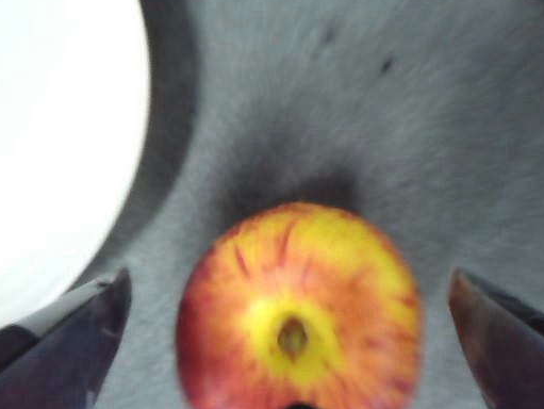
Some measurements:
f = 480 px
**Question:** Okay, how far behind the apple at pixel x=300, y=323 does the surface at x=213, y=35 sit? Reply in plain English.
**Answer:** 6.2 cm behind.

**Question:** If I'm looking through this camera, how far away is the surface at x=400, y=28? Reply in plain English.
**Answer:** I'd say 18.0 cm.

**Question:** Is it the case that the surface at x=497, y=354 lies farther from the camera than the surface at x=402, y=1?
**Answer:** no

**Question:** Can you estimate how far the surface at x=402, y=1 is from the apple at pixel x=300, y=323? Reply in plain English.
**Answer:** My estimate is 13.1 cm.

**Question:** Estimate the true distance between the surface at x=213, y=35 and the surface at x=275, y=197. Reply in plain English.
**Answer:** Estimated: 6.5 cm.

**Question:** From the viewpoint of this shot, is the surface at x=275, y=197 under 43 cm away?
**Answer:** yes

**Question:** What distance is there between the surface at x=528, y=250 and the surface at x=400, y=28? Reply in plain English.
**Answer:** Around 9.8 cm.

